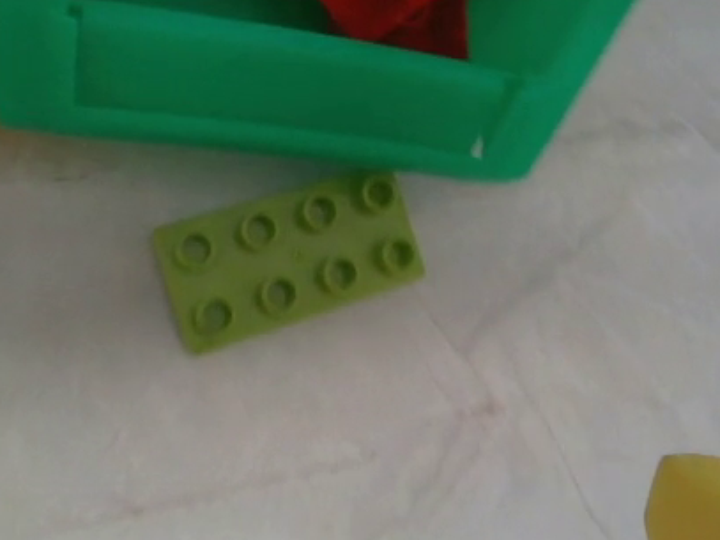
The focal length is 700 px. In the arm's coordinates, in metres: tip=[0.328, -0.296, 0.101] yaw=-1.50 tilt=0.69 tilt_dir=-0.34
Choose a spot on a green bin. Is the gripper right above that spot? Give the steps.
Green bin: pixel (275, 87)
Going straight down, the gripper lands at: (198, 431)
Offset right in the picture ~ 0.007 m
Offset up in the picture ~ 0.071 m
Picture right, in the arm's axes = (cos(yaw), sin(yaw)) = (cos(-1.50), sin(-1.50)) = (0.071, -0.997)
Picture up, in the arm's axes = (-sin(yaw), cos(yaw)) = (0.997, 0.071)
Move = offset right * picture right + offset up * picture up = 0.007 * (0.071, -0.997) + 0.071 * (0.997, 0.071) = (0.071, -0.002) m
Target = tip + move = (0.328, -0.296) + (0.071, -0.002) = (0.399, -0.298) m
Distance to move = sqrt(0.071**2 + (-0.002)**2) = 0.071 m
Lined up (within 0.02 m)? 0.071 >= 0.02, so no
